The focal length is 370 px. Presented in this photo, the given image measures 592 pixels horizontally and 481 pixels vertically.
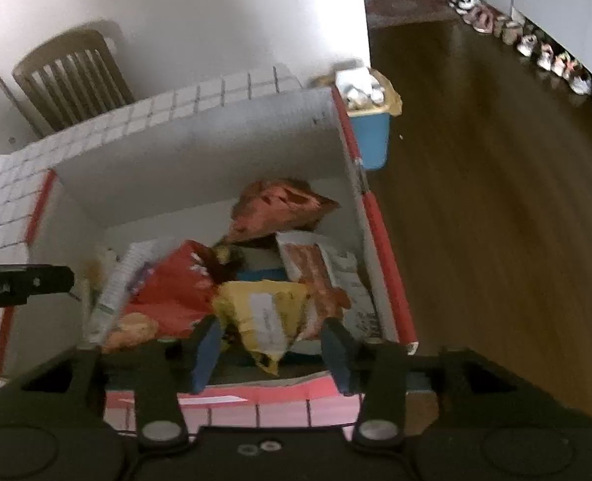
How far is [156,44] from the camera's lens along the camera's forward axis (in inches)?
39.75

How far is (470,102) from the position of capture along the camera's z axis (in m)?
1.486

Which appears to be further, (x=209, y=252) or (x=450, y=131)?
(x=450, y=131)

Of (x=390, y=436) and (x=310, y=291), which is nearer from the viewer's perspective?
(x=390, y=436)

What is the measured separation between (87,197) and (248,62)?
3.182 ft

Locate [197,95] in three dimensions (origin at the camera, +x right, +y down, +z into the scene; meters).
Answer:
(-0.140, -0.210, 0.491)

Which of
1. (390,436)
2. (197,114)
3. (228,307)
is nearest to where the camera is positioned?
(390,436)

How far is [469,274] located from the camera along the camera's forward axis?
1062mm

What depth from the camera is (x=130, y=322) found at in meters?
0.208

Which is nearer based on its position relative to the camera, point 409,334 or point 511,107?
point 409,334

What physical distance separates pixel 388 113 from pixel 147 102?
84.2cm

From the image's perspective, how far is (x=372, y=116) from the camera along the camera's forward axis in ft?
3.688

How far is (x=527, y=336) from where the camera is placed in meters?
0.915

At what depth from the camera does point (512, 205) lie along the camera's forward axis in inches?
45.84

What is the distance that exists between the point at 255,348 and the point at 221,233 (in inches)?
6.19

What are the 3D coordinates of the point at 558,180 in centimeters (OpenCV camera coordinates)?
(105.0, -23.4, 118.0)

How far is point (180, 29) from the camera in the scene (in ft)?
3.223

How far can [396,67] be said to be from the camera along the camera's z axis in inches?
67.08

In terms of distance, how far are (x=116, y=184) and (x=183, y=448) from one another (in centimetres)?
33.3

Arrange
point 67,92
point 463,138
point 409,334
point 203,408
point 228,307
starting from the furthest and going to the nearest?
point 463,138 → point 67,92 → point 203,408 → point 228,307 → point 409,334

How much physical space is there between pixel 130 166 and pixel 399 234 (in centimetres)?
100.3

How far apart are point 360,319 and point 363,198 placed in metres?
0.082

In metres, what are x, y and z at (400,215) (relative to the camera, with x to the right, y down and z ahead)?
(0.359, -0.086, 1.224)
